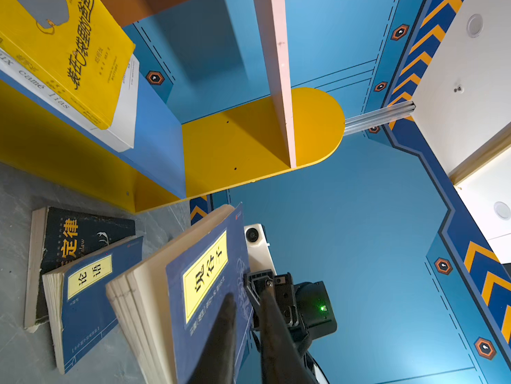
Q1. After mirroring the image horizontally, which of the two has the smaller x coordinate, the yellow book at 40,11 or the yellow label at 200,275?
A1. the yellow label

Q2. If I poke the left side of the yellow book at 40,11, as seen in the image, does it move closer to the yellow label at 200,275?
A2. yes

